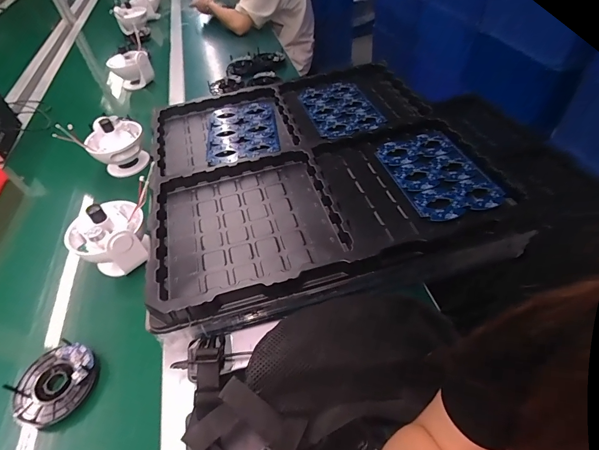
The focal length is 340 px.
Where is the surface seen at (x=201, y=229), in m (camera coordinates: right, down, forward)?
(-0.153, 0.008, 0.538)

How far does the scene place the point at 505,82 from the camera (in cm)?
113.9

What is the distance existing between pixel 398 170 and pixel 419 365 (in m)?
0.31

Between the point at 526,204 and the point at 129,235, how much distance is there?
60.0cm

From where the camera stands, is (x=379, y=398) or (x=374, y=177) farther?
(x=374, y=177)

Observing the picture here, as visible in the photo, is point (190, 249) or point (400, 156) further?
point (400, 156)

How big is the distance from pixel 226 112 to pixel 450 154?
1.546ft

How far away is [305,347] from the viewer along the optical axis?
0.41 m

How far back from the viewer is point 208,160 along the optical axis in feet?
2.14

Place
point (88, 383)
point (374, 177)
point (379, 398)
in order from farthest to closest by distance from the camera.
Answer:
point (374, 177)
point (88, 383)
point (379, 398)

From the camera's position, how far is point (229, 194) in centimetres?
58.9

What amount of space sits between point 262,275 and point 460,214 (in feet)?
0.99

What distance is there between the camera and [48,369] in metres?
0.47

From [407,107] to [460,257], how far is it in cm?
36.9

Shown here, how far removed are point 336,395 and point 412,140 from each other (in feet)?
1.53

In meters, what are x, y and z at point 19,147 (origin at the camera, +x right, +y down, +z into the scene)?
(-0.736, -0.202, 0.900)

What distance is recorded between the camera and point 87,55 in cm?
164.1

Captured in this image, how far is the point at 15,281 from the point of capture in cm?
78.1

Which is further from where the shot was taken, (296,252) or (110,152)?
(110,152)

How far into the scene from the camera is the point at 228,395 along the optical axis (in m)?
0.37

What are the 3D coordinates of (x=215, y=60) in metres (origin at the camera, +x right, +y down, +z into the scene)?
(-0.362, -0.703, 1.471)

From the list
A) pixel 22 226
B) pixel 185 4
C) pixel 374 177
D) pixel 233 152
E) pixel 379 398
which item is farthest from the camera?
pixel 185 4

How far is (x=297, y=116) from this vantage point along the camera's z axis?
70.2 centimetres
